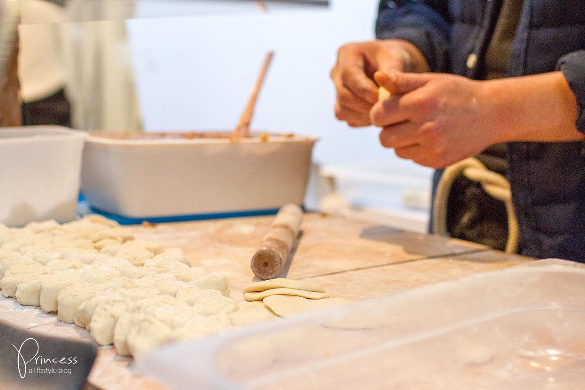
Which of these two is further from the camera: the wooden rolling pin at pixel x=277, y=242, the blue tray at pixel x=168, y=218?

the blue tray

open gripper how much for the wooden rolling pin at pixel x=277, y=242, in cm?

3cm

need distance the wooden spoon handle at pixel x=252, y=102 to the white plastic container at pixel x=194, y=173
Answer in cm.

17cm

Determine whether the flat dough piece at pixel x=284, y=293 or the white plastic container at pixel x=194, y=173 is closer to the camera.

the flat dough piece

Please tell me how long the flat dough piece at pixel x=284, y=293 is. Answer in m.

0.08m

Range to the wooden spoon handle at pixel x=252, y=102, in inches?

49in

